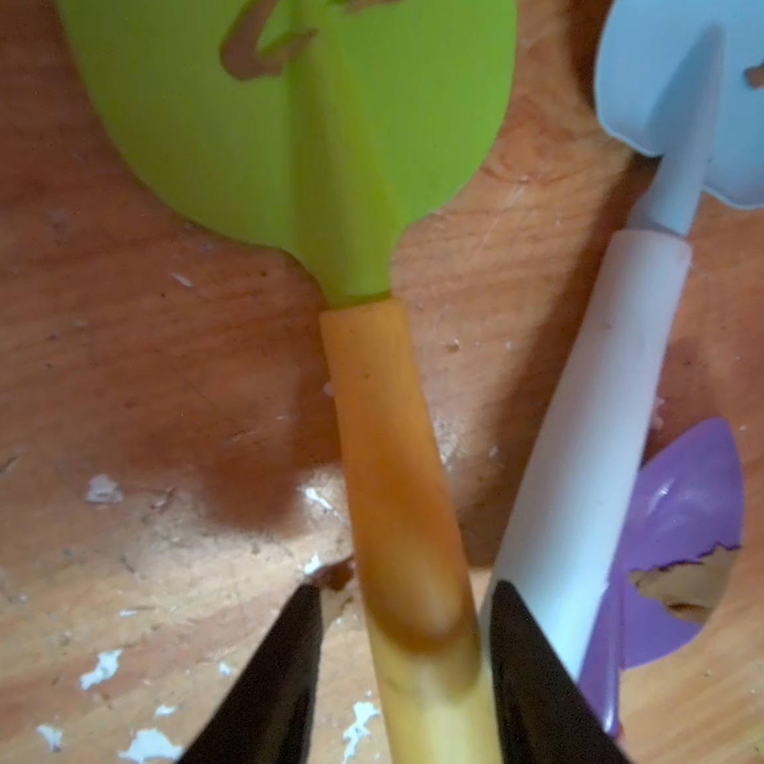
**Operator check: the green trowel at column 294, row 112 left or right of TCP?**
Left.

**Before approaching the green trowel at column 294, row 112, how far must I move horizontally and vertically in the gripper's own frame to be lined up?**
Left by 18 mm, up by 89 mm.

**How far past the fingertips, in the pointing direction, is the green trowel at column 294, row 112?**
~25 mm.

